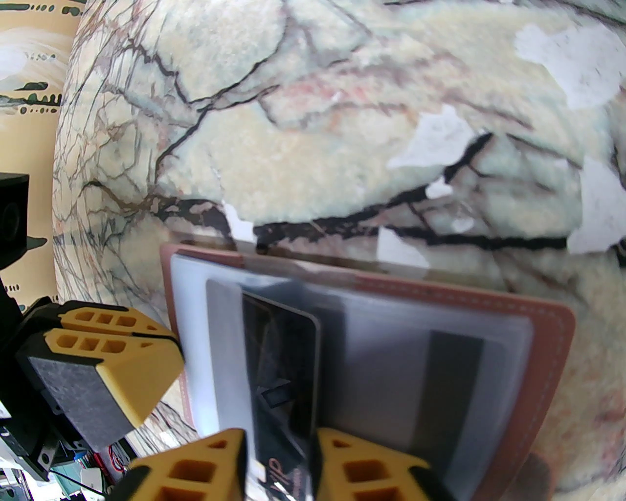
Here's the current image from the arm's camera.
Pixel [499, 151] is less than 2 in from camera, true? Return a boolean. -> False
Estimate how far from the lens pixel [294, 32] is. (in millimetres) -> 96 mm.
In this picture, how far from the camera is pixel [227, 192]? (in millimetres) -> 128 mm.
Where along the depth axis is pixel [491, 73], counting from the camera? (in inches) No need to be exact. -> 2 in.
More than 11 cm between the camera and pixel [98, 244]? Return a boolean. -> True
